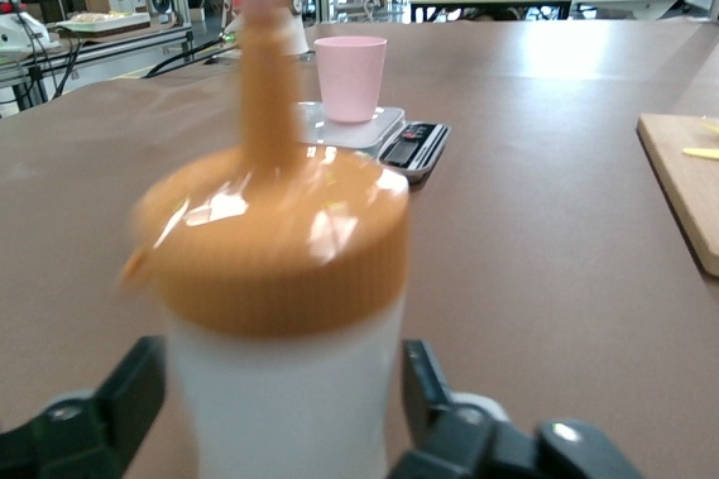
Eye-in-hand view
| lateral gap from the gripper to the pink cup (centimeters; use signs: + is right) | 4.3 |
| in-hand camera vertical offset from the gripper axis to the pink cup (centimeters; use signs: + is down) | -13.8 |
